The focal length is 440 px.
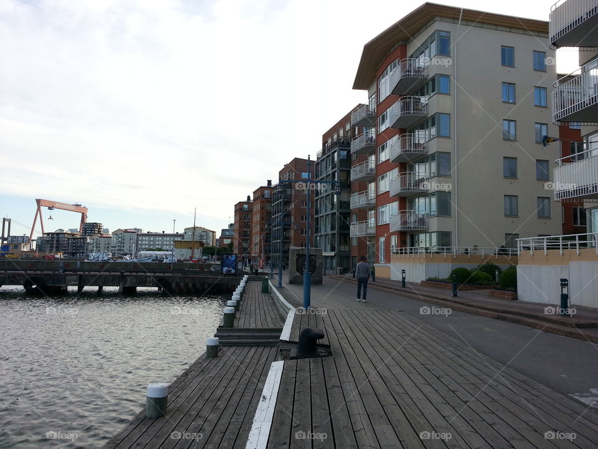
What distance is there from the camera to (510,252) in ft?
98.5

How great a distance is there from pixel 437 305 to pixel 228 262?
130 ft

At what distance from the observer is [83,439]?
8797mm

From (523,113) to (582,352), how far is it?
2726 centimetres

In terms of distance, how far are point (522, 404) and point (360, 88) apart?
43858 mm

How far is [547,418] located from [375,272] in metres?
32.9

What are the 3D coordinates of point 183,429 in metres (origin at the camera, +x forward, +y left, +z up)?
(5.91, 1.54, -2.73)

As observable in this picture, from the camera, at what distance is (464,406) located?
514 centimetres

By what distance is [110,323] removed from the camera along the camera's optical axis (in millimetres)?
26312

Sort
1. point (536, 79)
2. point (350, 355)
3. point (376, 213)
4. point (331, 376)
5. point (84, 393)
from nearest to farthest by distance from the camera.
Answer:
point (331, 376)
point (350, 355)
point (84, 393)
point (536, 79)
point (376, 213)

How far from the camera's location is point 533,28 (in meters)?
32.8

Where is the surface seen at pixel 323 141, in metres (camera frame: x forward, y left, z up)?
(72.38, -4.00, 13.53)

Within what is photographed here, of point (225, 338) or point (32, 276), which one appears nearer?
point (225, 338)

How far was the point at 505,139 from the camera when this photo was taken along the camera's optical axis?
31656 mm

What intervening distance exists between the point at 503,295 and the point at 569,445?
15.8 meters

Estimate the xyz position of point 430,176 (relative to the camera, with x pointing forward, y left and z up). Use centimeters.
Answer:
(3133, -924, 336)

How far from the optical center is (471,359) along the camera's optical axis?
7898 mm

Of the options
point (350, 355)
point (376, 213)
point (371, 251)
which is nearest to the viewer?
point (350, 355)

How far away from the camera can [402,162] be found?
1369 inches

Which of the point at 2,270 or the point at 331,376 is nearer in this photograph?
the point at 331,376

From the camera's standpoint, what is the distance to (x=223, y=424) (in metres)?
5.98

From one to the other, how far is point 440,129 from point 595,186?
1588 centimetres
